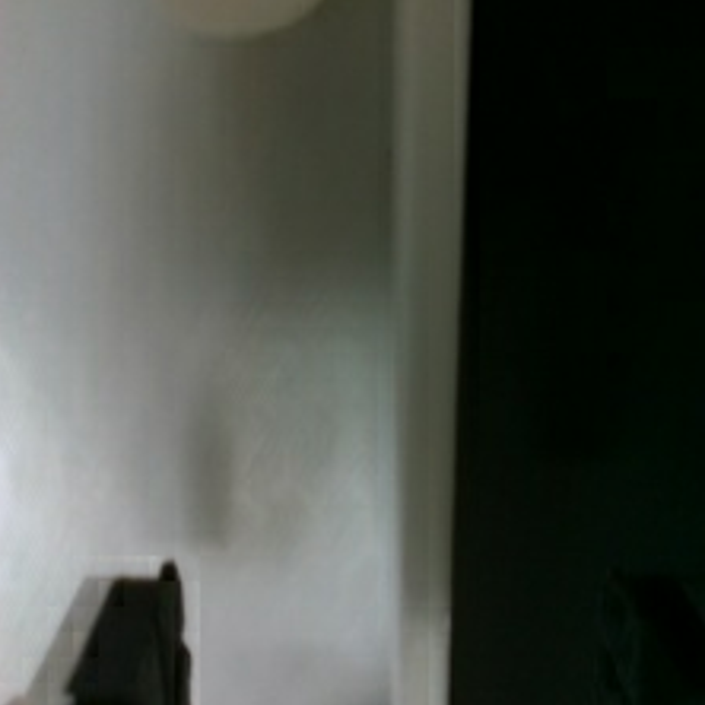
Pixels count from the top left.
does the camera sit more than 0.06 m from point [373, 204]
Answer yes or no.
yes
What depth does the camera see point [315, 347] at? Give it in meters. Leave out the unit.
0.104
Point [379, 389] is how far from the camera? Give it in meters. Leave out the unit.
0.106
Find the distance between point [379, 389] and point [61, 93]. Give it in meters. Leave out the unit.
0.069
Measure point [315, 347] to point [109, 160], straight line. Give it in meters. Leave out the unit.
0.044
Tell me the distance between the camera and point [141, 179]. Give it in meters. Leave out the unit.
0.097
